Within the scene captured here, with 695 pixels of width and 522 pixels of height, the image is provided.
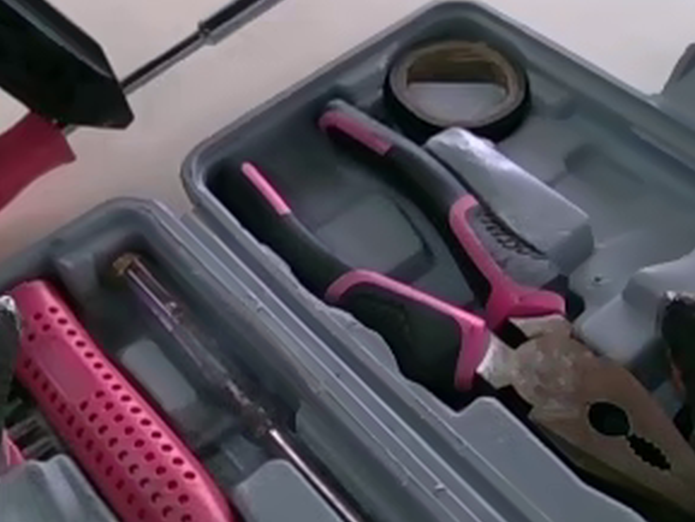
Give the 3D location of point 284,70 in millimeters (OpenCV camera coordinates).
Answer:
(-22, -64, 324)

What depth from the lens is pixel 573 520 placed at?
0.21 m

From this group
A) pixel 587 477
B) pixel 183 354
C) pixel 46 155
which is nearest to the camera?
pixel 587 477

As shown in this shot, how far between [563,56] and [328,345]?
0.402 ft

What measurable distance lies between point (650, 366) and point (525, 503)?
5.1 cm

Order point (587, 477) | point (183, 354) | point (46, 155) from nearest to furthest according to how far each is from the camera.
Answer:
point (587, 477)
point (183, 354)
point (46, 155)

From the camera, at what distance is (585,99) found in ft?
0.95

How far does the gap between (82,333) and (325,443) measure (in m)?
0.07

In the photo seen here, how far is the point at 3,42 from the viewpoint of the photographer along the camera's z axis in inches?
9.91

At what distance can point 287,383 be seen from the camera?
23.1 cm

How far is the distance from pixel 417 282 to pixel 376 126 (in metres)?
0.05

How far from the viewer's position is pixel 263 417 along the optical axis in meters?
0.23

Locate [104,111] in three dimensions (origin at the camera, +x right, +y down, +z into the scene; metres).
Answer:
(-0.074, -0.044, 0.280)

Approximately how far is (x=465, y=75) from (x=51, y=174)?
5.39 inches

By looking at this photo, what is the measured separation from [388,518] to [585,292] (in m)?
0.08

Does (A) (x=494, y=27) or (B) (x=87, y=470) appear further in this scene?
(A) (x=494, y=27)

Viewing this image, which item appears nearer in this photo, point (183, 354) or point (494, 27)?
point (183, 354)

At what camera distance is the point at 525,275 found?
245mm

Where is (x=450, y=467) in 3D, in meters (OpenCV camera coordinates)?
(0.022, 0.046, 0.214)

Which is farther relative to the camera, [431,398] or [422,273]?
[422,273]

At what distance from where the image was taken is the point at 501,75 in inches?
11.93

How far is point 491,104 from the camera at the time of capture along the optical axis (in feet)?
0.98

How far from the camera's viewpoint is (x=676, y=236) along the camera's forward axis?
260 millimetres
